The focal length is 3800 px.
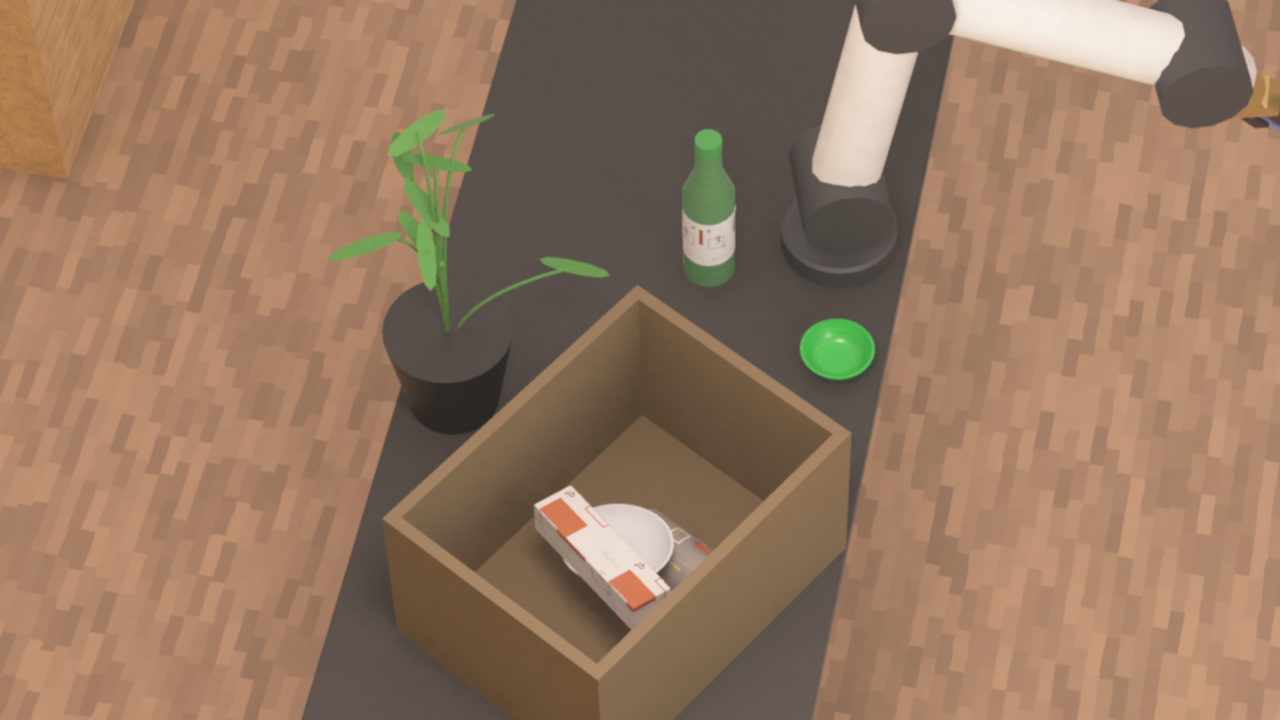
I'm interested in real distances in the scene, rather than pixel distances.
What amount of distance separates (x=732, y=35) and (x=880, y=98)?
492 millimetres

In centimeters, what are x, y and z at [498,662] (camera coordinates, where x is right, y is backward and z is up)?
(-14.8, -398.0, -31.7)

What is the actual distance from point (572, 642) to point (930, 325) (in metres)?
1.229

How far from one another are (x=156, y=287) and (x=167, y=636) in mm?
569

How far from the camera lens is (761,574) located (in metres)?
4.020

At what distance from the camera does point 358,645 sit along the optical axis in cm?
411.4

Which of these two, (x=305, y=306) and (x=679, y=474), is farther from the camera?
(x=305, y=306)

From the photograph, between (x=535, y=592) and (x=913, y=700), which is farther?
(x=913, y=700)

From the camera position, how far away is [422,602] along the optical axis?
401.9cm

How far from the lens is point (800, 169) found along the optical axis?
432.5 cm

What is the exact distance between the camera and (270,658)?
16.057 ft

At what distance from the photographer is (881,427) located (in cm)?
508.9

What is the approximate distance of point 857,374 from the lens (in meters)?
4.283

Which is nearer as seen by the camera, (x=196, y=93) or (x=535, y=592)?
(x=535, y=592)

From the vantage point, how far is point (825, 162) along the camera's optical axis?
426.7 centimetres

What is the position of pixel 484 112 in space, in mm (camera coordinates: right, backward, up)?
(-186, -4550, 296)

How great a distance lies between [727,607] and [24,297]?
63.04 inches
